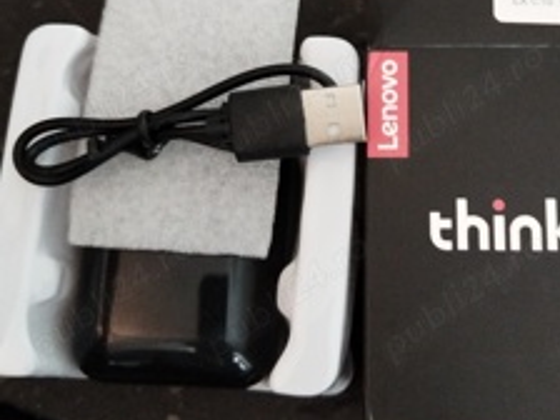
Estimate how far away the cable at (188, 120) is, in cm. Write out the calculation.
Opposite edges: (13, 147), (365, 102)
True size ≈ 7.8 cm
Size in the image = √((365 − 13)² + (147 − 102)²) = 355 px
Focal length ≈ 750 px
Distance from the camera = focal length × true size ÷ size in the image = 750 × 7.8 ÷ 355 = 16.5 cm
